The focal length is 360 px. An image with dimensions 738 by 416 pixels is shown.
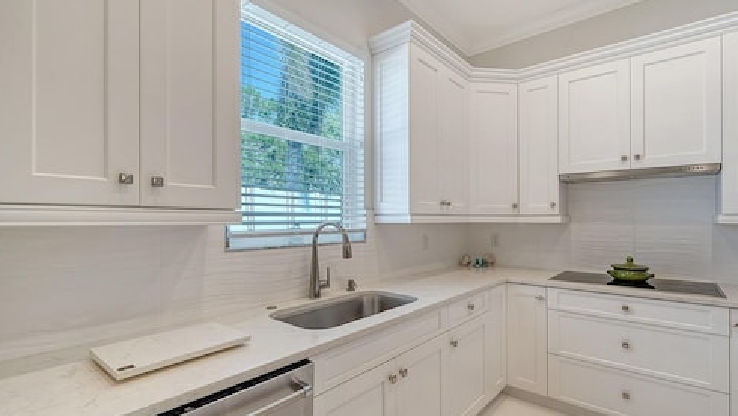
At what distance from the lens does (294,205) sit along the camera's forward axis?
204 centimetres

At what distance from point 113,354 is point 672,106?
121 inches

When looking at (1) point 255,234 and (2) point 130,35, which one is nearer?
(2) point 130,35

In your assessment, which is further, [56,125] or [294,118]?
[294,118]

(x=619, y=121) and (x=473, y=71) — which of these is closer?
(x=619, y=121)

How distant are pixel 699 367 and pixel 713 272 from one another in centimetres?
76

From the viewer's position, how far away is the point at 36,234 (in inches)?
50.7

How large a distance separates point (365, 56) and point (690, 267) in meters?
2.67

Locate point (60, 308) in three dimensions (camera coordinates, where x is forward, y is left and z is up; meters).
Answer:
(1.31, 1.00, -0.33)

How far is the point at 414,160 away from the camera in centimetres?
229

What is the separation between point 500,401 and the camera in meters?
2.48

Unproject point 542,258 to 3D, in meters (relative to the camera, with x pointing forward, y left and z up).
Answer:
(2.91, -1.52, -0.44)

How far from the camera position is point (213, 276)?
167 centimetres

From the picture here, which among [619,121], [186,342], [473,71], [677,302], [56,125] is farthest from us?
[473,71]

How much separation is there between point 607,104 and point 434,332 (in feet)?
6.57

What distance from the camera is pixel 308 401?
48.1 inches

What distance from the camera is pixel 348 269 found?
2255 millimetres

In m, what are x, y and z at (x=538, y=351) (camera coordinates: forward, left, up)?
(2.36, -1.21, -1.02)

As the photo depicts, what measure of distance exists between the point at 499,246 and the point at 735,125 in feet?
5.99

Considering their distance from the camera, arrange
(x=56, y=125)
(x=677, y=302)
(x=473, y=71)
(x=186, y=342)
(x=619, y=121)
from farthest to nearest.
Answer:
(x=473, y=71) → (x=619, y=121) → (x=677, y=302) → (x=186, y=342) → (x=56, y=125)

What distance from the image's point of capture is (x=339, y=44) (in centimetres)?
227

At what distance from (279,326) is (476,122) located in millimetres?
2163

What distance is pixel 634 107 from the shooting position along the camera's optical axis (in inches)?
88.1
